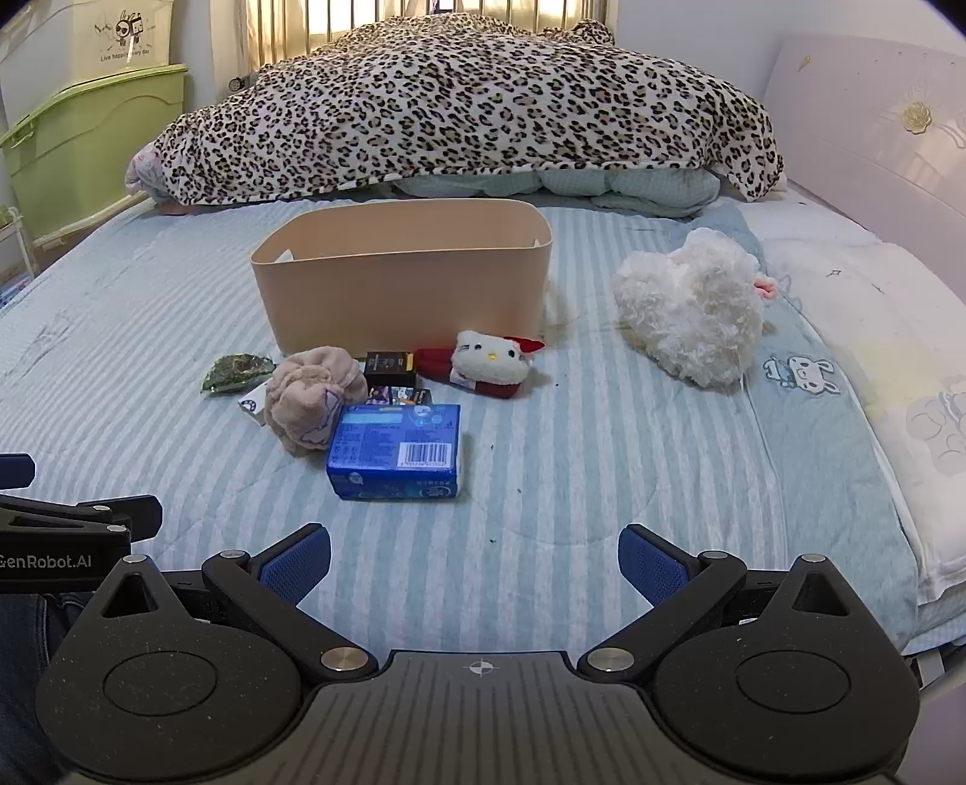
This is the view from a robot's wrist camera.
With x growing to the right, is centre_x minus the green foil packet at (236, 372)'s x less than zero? No
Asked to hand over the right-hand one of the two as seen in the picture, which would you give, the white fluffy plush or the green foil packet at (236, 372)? The white fluffy plush
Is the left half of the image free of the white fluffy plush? Yes
